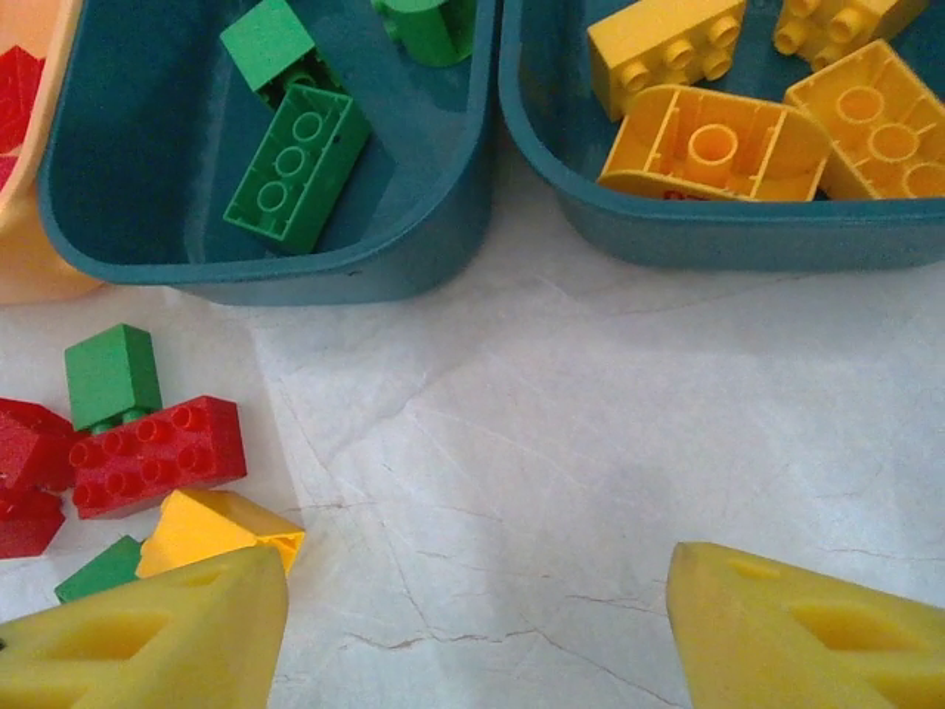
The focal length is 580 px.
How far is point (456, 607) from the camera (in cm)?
19.8
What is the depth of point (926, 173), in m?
0.170
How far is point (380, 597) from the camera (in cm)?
20.5
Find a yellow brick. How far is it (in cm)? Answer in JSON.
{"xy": [651, 43], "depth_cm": 19.0}
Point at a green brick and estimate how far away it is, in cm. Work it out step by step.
Pixel: (110, 368)
Edges: (69, 385), (155, 370)
Size in pixels = √((155 - 69)² + (385 - 370)²) = 87 px
Actual size ≈ 3.5 cm
Distance from the camera = focal length × actual size / size in pixels = 580 × 3.5 / 87 = 23.3 cm
